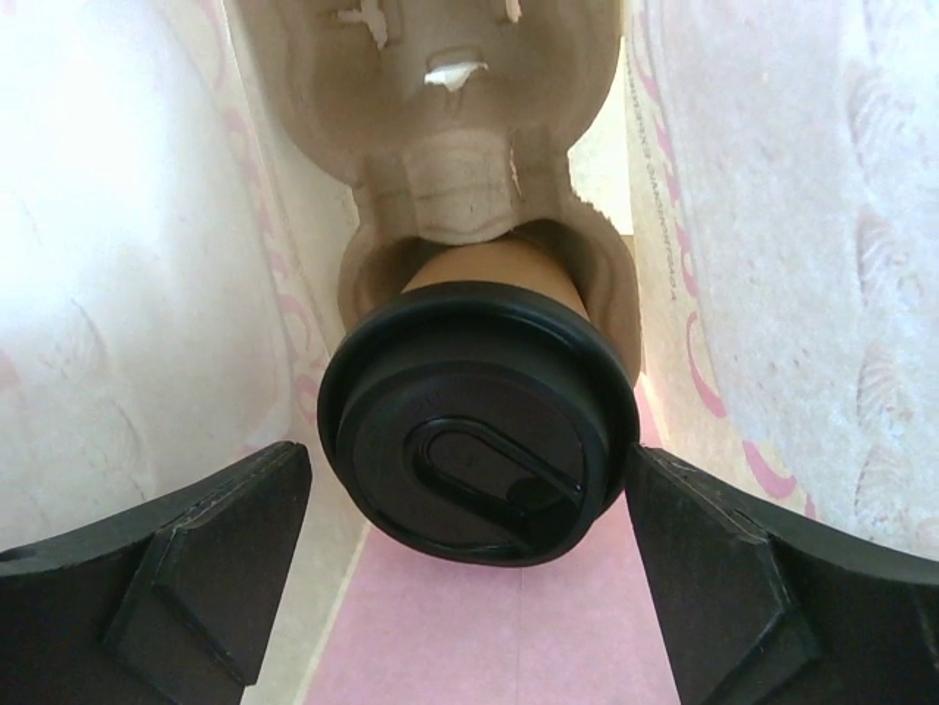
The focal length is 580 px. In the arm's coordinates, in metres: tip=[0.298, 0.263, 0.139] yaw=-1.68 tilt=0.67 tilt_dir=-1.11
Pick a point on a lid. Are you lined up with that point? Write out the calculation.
Lid: pixel (480, 417)
Where the gripper would land, going straight down: (455, 423)
Error right in the image ≈ -0.008 m (measured parallel to the ground, though from here the point appears right of the landing spot)
Error up in the image ≈ 0.017 m
Image right, in the arm's axes = (cos(yaw), sin(yaw)) = (cos(-1.68), sin(-1.68)) = (-0.109, -0.994)
Image up, in the arm's axes = (-sin(yaw), cos(yaw)) = (0.994, -0.109)
Move = error right × image right + error up × image up = -0.008 × (-0.109, -0.994) + 0.017 × (0.994, -0.109) = (0.018, 0.006) m
Goal = tip + move = (0.298, 0.263) + (0.018, 0.006) = (0.316, 0.269) m
Distance to move = √(0.018² + 0.006²) = 0.019 m
Lined up (within 0.02 m)? 0.019 < 0.02, so yes
